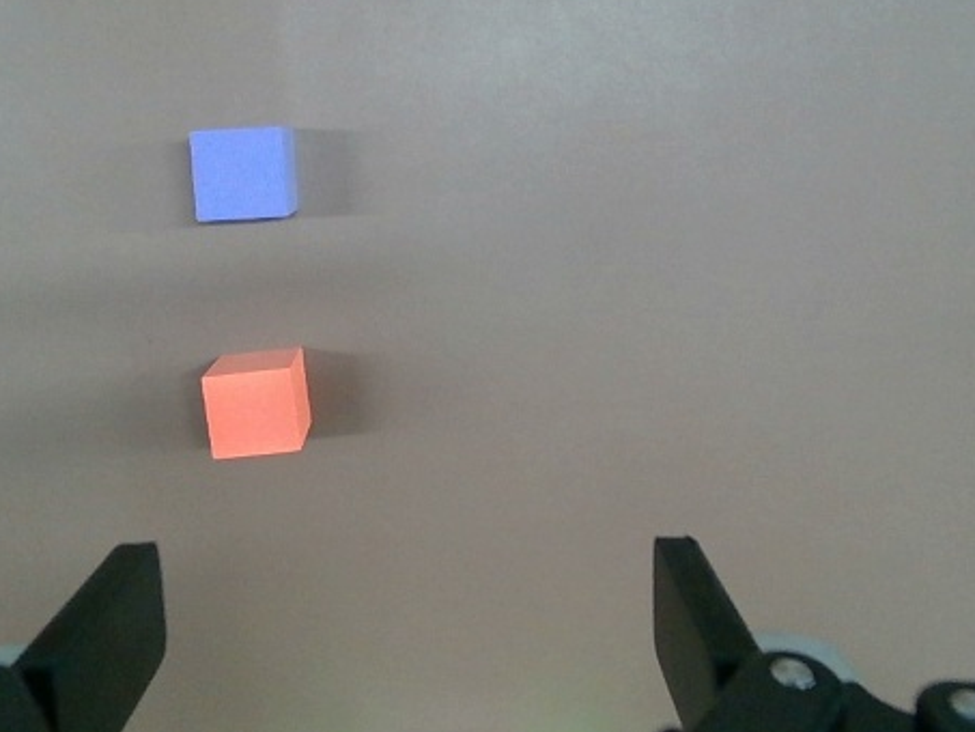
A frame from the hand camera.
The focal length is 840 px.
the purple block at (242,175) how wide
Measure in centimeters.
Probably around 6.8 cm.
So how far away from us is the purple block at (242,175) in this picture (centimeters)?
It's 55.5 cm away.
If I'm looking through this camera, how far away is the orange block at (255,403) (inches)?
Around 22.8 in.
